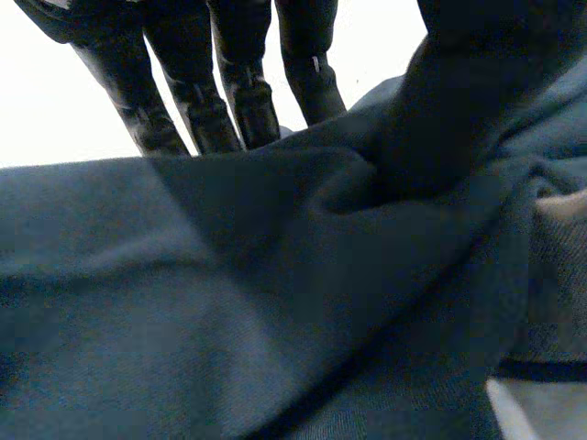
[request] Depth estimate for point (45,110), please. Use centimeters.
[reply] 40.9 centimeters
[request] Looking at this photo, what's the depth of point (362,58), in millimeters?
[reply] 466 millimeters
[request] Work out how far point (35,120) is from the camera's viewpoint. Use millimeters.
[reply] 409 millimeters
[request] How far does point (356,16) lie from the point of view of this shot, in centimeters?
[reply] 45.9 centimeters
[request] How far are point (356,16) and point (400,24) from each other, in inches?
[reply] 2.4 inches
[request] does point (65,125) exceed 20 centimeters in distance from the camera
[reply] Yes
